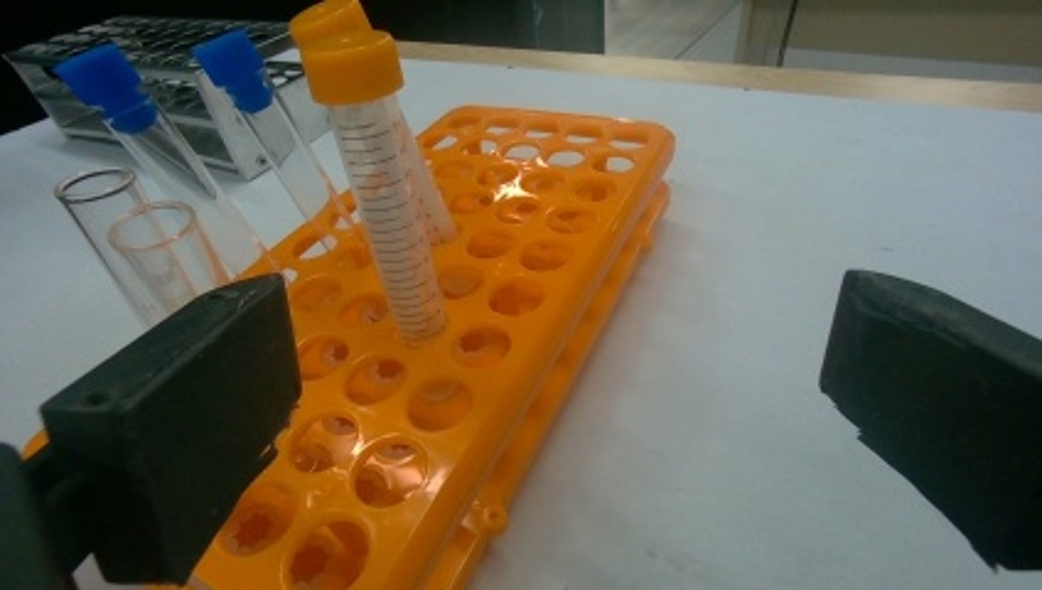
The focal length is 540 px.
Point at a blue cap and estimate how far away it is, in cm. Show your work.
Location: (229, 57)
Opposite edges: (217, 85), (260, 57)
Span in pixels = sqrt((260 - 217)**2 + (85 - 57)**2) = 51 px
Real span ~ 1.5 cm
Distance = focal length * real span / span in pixels = 540 * 1.5 / 51 = 15.9 cm
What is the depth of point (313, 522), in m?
0.123
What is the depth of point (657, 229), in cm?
27.3
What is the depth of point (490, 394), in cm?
14.5
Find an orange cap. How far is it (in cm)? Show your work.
Location: (352, 65)
Opposite edges: (306, 76), (398, 61)
Span in pixels = sqrt((398 - 306)**2 + (76 - 61)**2) = 93 px
Real span ~ 2.1 cm
Distance = focal length * real span / span in pixels = 540 * 2.1 / 93 = 12.2 cm
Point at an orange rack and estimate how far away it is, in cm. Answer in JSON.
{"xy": [374, 507], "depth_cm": 12.5}
